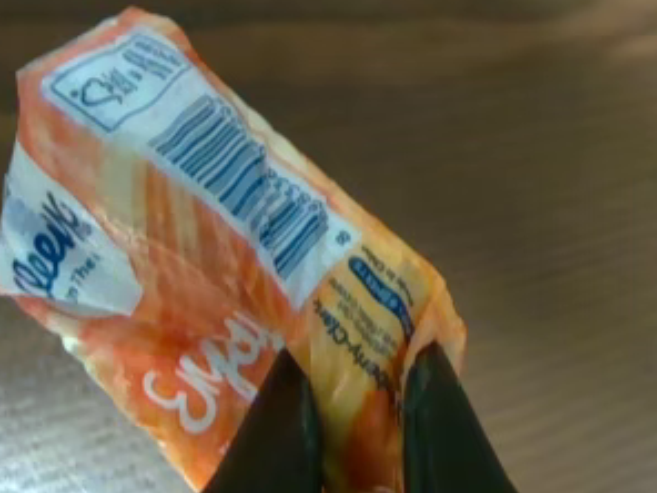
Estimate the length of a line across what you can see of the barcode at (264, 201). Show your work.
Real size ≈ 2.5 cm
Opposite edges: (180, 115), (312, 250)
Apparent size = sqrt((312 - 180)^2 + (250 - 115)^2) = 189 px
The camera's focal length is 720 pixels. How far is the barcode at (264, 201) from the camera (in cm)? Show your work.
Depth = focal length * real size / apparent size = 720 * 2.5 / 189 = 9.5 cm
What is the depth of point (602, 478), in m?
0.200
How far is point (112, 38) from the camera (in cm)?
9.9
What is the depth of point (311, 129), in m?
0.178
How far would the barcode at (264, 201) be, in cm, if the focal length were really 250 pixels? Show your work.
Depth = focal length * real size / apparent size = 250 * 2.5 / 189 = 3.3 cm
